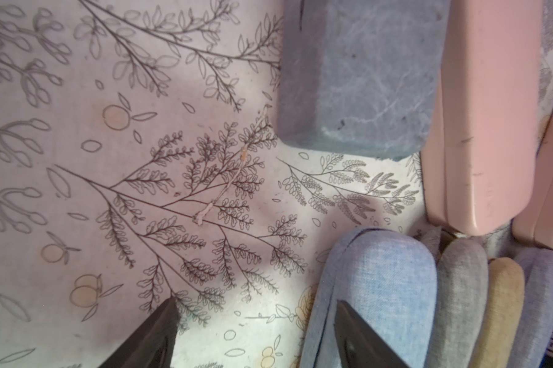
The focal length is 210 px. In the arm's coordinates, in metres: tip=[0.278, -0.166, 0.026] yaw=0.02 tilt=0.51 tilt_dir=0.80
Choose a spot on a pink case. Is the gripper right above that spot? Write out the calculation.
Pink case: at (477, 192)
Where the gripper would land: (250, 286)
Gap right in the picture ≈ 0.132 m
Gap up in the picture ≈ 0.044 m
Picture right, in the arm's axes = (cos(yaw), sin(yaw)) = (cos(0.02), sin(0.02)) = (1.000, 0.020)
Picture up, in the arm's axes = (-sin(yaw), cos(yaw)) = (-0.020, 1.000)
Move = gap right × picture right + gap up × picture up = 0.132 × (1.000, 0.020) + 0.044 × (-0.020, 1.000) = (0.131, 0.047) m
New position = tip + move = (0.278, -0.166) + (0.131, 0.047) = (0.409, -0.119) m
Length of the move = √(0.131² + 0.047²) = 0.139 m
Lined up (within 0.02 m)? 0.139 ≥ 0.02, so no
